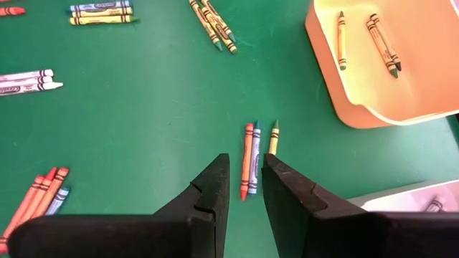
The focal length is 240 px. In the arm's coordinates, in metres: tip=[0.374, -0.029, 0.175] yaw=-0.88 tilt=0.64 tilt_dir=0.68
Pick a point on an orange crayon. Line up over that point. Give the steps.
Orange crayon: pixel (249, 127)
Where the gripper would land: (235, 186)
Gap right in the image ~ 0.017 m
Gap up in the image ~ 0.069 m
Image right, in the arm's axes = (cos(yaw), sin(yaw)) = (cos(-0.88), sin(-0.88)) = (0.637, -0.771)
Image up, in the arm's axes = (-sin(yaw), cos(yaw)) = (0.771, 0.637)
Move = gap right * image right + gap up * image up = 0.017 * (0.637, -0.771) + 0.069 * (0.771, 0.637) = (0.064, 0.031) m
New position = tip + move = (0.374, -0.029) + (0.064, 0.031) = (0.438, 0.002) m
Length of the move = sqrt(0.064**2 + 0.031**2) = 0.071 m
Lined up before the move (within 0.02 m)? 0.071 >= 0.02, so no
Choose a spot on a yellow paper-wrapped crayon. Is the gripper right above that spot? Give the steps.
Yellow paper-wrapped crayon: pixel (388, 60)
Where the gripper would land: (235, 186)
Gap right in the image ~ 0.212 m
Gap up in the image ~ 0.169 m
Image right, in the arm's axes = (cos(yaw), sin(yaw)) = (cos(-0.88), sin(-0.88)) = (0.637, -0.771)
Image up, in the arm's axes = (-sin(yaw), cos(yaw)) = (0.771, 0.637)
Move = gap right * image right + gap up * image up = 0.212 * (0.637, -0.771) + 0.169 * (0.771, 0.637) = (0.265, -0.056) m
New position = tip + move = (0.374, -0.029) + (0.265, -0.056) = (0.639, -0.085) m
Length of the move = sqrt(0.265**2 + (-0.056)**2) = 0.271 m
Lined up (within 0.02 m)? 0.271 >= 0.02, so no
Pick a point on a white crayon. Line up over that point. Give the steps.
White crayon: pixel (41, 72)
Where the gripper would land: (235, 186)
Gap right in the image ~ -0.244 m
Gap up in the image ~ 0.136 m
Image right, in the arm's axes = (cos(yaw), sin(yaw)) = (cos(-0.88), sin(-0.88)) = (0.637, -0.771)
Image up, in the arm's axes = (-sin(yaw), cos(yaw)) = (0.771, 0.637)
Move = gap right * image right + gap up * image up = -0.244 * (0.637, -0.771) + 0.136 * (0.771, 0.637) = (-0.051, 0.275) m
New position = tip + move = (0.374, -0.029) + (-0.051, 0.275) = (0.323, 0.246) m
Length of the move = sqrt((-0.051)**2 + 0.275**2) = 0.280 m
Lined up before the move (within 0.02 m)? 0.280 >= 0.02, so no
